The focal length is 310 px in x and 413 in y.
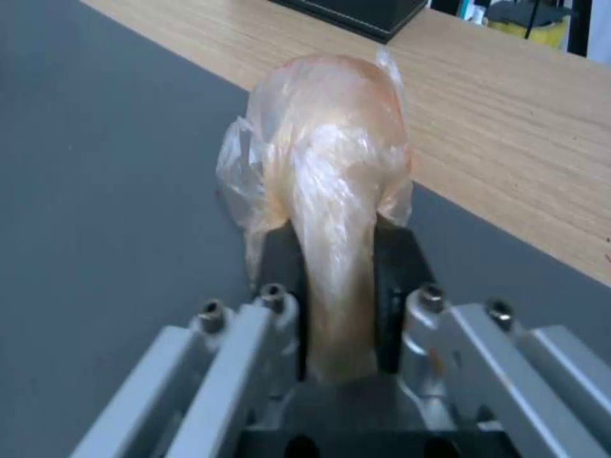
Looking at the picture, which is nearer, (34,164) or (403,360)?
(403,360)

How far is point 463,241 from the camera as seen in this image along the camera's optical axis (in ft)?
0.475

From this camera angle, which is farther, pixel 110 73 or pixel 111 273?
pixel 110 73

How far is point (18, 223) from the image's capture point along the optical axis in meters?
0.140

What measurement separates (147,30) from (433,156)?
0.238m

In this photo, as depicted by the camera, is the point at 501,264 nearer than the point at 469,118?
Yes

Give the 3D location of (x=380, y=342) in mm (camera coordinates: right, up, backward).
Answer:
(22, -25, -91)

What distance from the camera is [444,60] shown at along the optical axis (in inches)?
9.85

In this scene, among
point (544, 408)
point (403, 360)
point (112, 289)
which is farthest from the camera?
point (112, 289)

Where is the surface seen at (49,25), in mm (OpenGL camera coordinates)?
(-207, 123, -250)

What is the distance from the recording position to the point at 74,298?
121 millimetres

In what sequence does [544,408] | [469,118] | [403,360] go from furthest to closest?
[469,118]
[403,360]
[544,408]

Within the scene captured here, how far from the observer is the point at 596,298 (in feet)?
0.430

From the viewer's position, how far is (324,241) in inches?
3.92

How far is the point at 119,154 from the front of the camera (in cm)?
16.8

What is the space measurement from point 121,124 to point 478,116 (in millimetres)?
227

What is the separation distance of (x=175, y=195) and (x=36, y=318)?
2.53 inches

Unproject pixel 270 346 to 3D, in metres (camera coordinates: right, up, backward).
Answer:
(-0.009, -0.022, -0.076)

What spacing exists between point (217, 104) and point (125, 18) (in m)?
0.142

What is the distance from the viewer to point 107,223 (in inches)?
5.58

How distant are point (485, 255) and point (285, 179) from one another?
97mm

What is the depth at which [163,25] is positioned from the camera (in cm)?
26.4

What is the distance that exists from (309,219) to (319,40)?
0.644 ft
